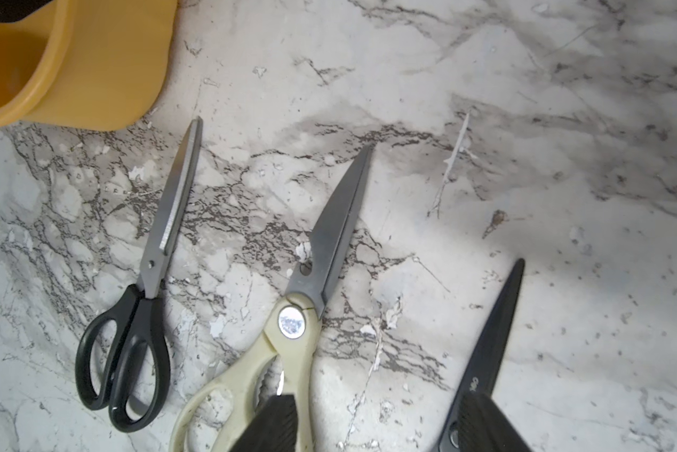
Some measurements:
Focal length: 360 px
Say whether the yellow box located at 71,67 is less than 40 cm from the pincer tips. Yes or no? Yes.
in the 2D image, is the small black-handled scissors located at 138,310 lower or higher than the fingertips Higher.
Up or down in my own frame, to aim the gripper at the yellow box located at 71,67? Up.
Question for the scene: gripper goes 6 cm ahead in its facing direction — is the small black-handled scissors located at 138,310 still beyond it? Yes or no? Yes.
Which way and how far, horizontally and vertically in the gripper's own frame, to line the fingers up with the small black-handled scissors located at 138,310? Left 12.6 cm, then down 4.6 cm.
